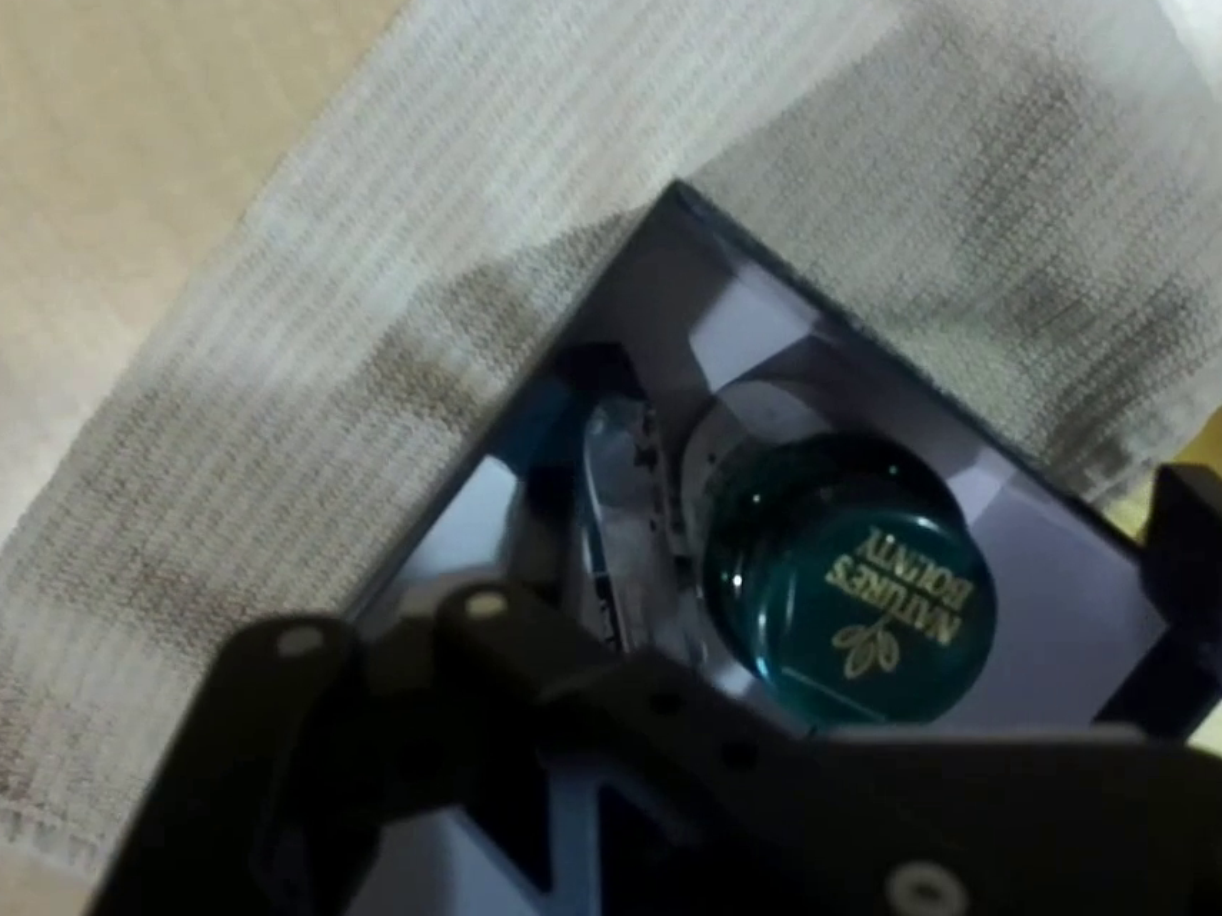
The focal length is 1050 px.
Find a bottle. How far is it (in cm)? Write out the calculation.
Position in the image: (848, 599)
Edge pixels: (709, 614), (950, 493)
Span in pixels = sqrt((950 - 709)^2 + (614 - 493)^2) = 270 px
Real span ≈ 4.6 cm
Depth = focal length * real span / span in pixels = 1050 * 4.6 / 270 = 17.9 cm
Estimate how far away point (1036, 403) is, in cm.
27.0
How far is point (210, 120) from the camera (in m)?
0.256
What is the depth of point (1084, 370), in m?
0.265
